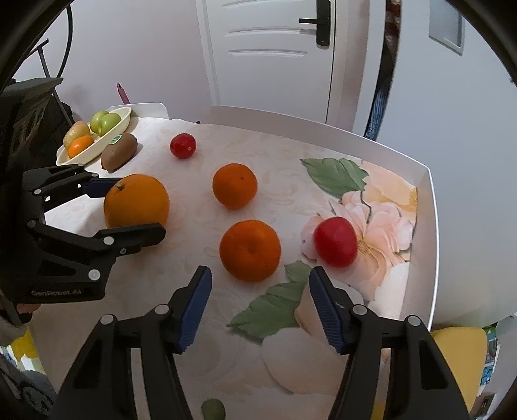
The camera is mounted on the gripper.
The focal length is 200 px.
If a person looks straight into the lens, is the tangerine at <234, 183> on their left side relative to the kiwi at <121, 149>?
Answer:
yes
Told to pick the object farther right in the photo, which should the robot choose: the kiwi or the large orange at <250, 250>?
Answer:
the large orange
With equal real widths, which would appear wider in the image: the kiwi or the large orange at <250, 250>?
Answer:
the large orange
